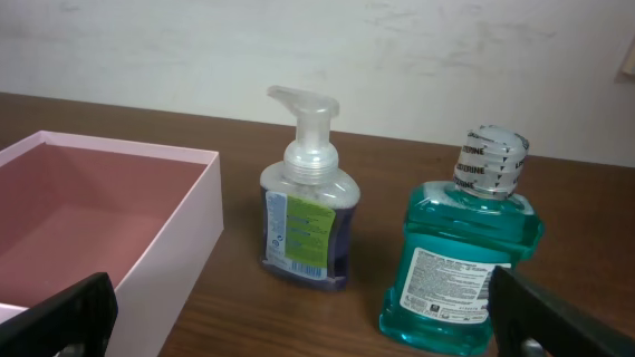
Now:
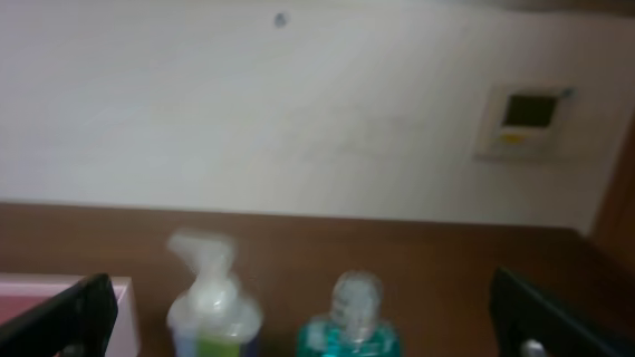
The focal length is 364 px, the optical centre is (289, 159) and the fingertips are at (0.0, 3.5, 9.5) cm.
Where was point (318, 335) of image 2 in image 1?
[436, 192]
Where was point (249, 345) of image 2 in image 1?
[345, 216]
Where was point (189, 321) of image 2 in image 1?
[283, 178]
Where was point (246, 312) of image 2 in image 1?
[345, 181]
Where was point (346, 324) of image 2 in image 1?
[475, 180]
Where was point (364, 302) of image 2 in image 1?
[506, 151]
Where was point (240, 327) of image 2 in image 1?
[340, 190]
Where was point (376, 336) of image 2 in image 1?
[510, 200]
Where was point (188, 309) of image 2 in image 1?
[283, 164]
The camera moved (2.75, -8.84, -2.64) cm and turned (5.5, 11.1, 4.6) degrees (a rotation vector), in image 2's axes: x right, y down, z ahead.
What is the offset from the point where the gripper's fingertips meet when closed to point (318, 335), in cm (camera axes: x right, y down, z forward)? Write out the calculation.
Same point in image 1: (436, 192)
Lens distortion: small
Without the rotation = (436, 192) rotated by (-5.5, -11.1, -4.6) degrees = (364, 216)
Disparity in y = 216 - 335 = -119 px
Pixels from centre = 216 - 159 = 57 px
Depth = (focal length * move down - pixels from centre * move ahead) / disparity = (364 * (-8.84) - 57 * (-2.64)) / (-119) = (-3217.76 - (-150.48)) / (-119) = -3067.28 / (-119) = 25.8 cm
Right of the camera = (x - centre x) * depth / focal length = (318 - 289) * 25.8 / 364 = 2.1 cm
Down from the camera = (y - centre y) * depth / focal length = (335 - 159) * 25.8 / 364 = 12.5 cm
Offset = (right, down, depth) - fingertips = (2.1, 12.5, 25.8) - (0.0, 3.5, 9.5) = (2.1, 9.0, 16.3) cm
Between the fingers? no
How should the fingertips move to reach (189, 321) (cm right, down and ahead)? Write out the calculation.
Same point in image 1: (283, 178)
Lens distortion: small
Without the rotation = (283, 178) rotated by (-5.5, -11.1, -4.6) degrees = (214, 218)
Disparity in y = 218 - 321 = -103 px
Pixels from centre = 218 - 159 = 59 px
Depth = (focal length * move down - pixels from centre * move ahead) / disparity = (364 * (-8.84) - 59 * (-2.64)) / (-103) = (-3217.76 - (-155.76)) / (-103) = -3062 / (-103) = 29.7 cm
Right of the camera ~ -8.2 cm
Down from the camera ~ 13.4 cm
Offset = (right, down, depth) - fingertips = (-8.2, 13.4, 29.7) - (0.0, 3.5, 9.5) = (-8.2, 9.9, 20.2) cm
Between the fingers? no
